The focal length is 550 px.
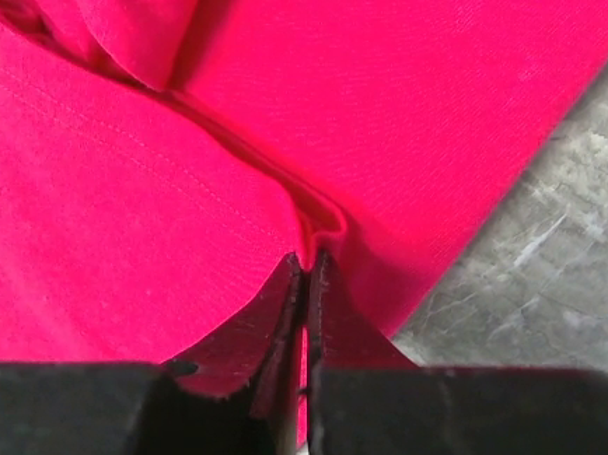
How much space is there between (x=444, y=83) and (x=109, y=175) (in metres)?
0.104

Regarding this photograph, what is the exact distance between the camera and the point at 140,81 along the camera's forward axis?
153 mm

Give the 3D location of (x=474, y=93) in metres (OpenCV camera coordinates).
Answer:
(0.038, -0.030, 0.120)

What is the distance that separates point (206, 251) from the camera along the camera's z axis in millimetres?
164

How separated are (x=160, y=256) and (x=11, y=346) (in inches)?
3.62

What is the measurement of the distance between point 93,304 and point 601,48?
16.6 centimetres

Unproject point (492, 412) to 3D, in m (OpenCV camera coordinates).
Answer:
(0.011, 0.011, 0.032)

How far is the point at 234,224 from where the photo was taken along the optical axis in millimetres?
156

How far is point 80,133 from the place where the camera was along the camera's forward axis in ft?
0.548

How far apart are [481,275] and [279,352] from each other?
0.239ft

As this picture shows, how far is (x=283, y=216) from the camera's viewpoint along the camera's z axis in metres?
0.146

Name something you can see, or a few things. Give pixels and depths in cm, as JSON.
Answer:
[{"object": "red cloth", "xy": [79, 188], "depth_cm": 17.7}]

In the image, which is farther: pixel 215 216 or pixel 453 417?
pixel 215 216

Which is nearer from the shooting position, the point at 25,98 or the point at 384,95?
the point at 384,95

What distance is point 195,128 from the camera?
0.150 meters

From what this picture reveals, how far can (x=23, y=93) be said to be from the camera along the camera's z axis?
0.170 metres

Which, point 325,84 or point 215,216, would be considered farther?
point 215,216

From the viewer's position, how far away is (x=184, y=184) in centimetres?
15.9
